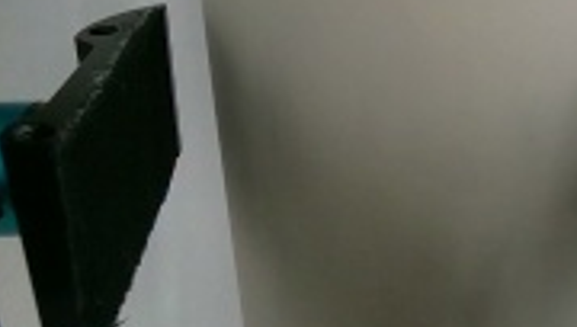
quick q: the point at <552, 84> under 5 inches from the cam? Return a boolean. True
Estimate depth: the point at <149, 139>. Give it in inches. 3.7 inches.
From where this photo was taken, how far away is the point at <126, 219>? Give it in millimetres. 89 millimetres.
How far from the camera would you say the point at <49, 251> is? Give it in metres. 0.077 metres.
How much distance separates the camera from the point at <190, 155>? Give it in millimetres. 187 millimetres.
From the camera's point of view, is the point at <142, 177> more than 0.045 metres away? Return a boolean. True
